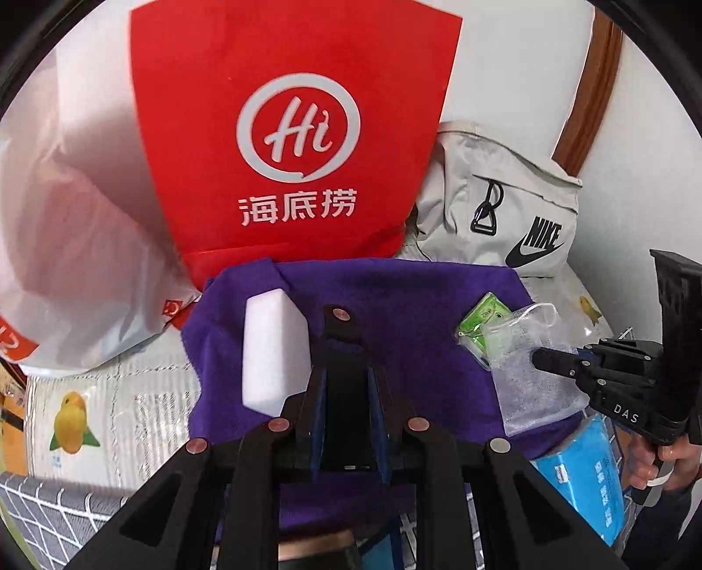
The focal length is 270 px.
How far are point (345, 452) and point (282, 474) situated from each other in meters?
0.039

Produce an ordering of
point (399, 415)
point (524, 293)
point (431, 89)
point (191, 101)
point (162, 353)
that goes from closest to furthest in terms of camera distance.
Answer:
point (399, 415)
point (191, 101)
point (431, 89)
point (162, 353)
point (524, 293)

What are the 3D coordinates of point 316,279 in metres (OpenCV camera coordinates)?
(-0.027, -0.023, 0.245)

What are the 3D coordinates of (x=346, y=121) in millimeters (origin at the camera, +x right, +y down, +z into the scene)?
(1, -127, 156)

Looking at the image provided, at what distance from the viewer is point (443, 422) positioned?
7.85 inches

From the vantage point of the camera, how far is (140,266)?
18.0 cm

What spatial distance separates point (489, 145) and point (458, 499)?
31.3 cm

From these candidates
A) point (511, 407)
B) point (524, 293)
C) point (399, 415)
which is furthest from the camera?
point (524, 293)

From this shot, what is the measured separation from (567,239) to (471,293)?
234 millimetres

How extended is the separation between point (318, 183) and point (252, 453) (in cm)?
18.7

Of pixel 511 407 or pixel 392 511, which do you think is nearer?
pixel 392 511

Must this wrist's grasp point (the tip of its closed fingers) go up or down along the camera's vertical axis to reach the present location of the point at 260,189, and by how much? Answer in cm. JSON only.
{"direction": "up", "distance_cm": 12.2}

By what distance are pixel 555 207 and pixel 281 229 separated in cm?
36.1

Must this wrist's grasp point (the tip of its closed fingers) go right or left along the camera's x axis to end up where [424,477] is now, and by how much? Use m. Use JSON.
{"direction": "right", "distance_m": 0.021}

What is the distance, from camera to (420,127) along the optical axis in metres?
0.173

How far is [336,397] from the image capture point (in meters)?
0.113

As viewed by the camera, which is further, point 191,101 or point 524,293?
point 524,293

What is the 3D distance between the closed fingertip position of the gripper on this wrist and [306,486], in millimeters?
92

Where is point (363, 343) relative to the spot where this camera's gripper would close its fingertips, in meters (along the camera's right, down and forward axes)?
(0.009, -0.015, 0.003)

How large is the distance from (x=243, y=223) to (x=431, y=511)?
0.726 ft

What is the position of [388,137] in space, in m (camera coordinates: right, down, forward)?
(0.033, -0.127, 0.174)

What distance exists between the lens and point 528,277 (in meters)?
0.348

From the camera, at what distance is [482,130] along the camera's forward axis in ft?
0.715

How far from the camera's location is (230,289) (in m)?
0.214

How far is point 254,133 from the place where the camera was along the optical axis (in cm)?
14.6

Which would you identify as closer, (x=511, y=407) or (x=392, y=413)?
(x=392, y=413)

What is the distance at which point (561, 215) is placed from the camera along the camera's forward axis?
284mm
